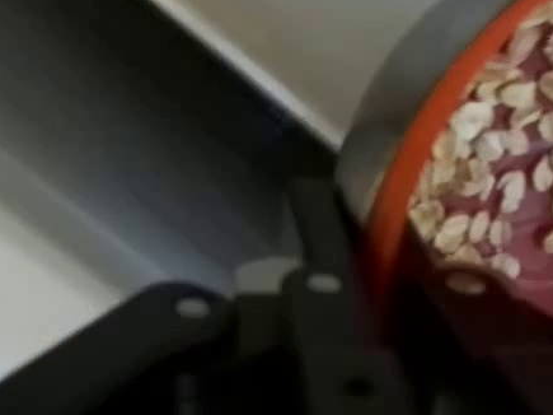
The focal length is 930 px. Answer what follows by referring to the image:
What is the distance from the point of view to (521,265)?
0.210 metres

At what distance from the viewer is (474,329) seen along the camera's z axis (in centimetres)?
12.0

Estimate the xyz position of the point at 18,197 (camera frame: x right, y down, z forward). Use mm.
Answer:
(-67, -2, 237)

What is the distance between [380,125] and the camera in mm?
151

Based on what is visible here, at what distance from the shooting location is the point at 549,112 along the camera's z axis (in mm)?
199

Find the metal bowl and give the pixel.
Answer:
[455,28]

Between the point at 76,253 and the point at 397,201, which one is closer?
the point at 397,201

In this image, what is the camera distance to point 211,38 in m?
0.216

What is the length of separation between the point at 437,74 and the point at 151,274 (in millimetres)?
141

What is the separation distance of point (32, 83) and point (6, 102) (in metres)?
0.030

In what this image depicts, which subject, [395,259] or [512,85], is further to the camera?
[512,85]

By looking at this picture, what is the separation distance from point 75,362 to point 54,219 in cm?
14.3

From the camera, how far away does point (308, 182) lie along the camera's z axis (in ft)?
0.545

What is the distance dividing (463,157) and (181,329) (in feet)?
0.329

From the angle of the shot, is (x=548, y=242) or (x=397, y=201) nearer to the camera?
(x=397, y=201)

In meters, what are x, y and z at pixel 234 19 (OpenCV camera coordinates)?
(-0.010, -0.044, 0.215)

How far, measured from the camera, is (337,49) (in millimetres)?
223

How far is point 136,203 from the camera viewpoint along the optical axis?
0.973 feet
